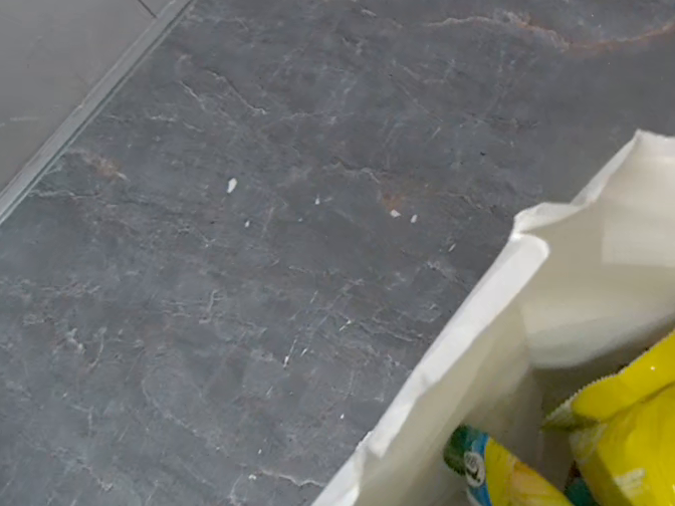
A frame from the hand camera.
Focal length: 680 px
Is the surface at <168, 36> less than 0.4 m from the camera?
[A] No
[B] Yes
A
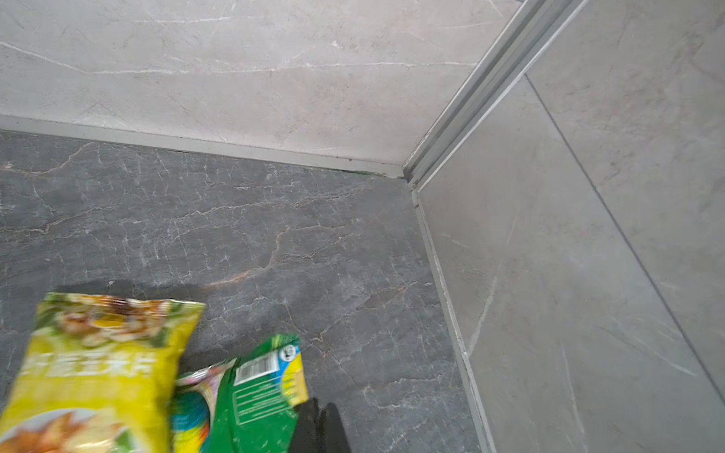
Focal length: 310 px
Is the surface at <53, 135> less than 0.6 m from the camera?
[A] No
[B] Yes
B
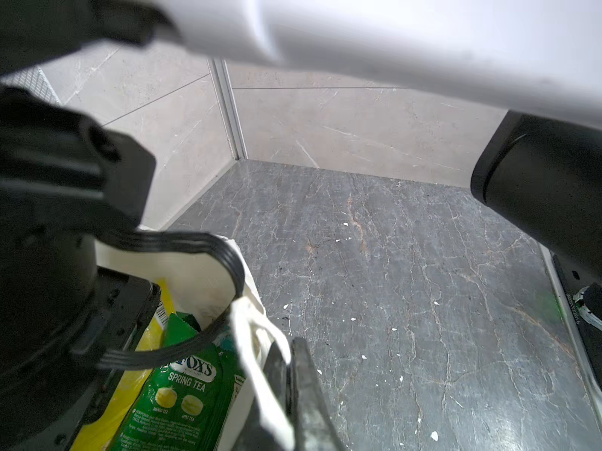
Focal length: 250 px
Is the surface at <301, 215> less than 0.2 m from the camera?
[A] Yes
[B] No
B
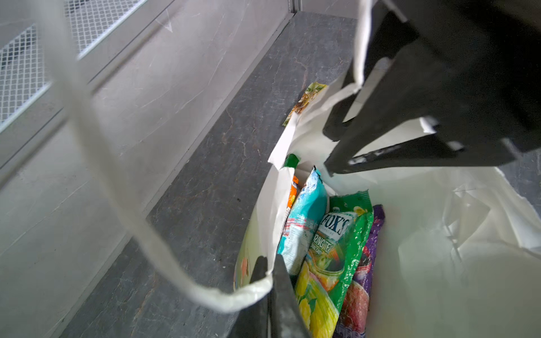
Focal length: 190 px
Is the surface at <55, 244> less than 0.2 m from the camera?
[A] No
[B] Yes
A
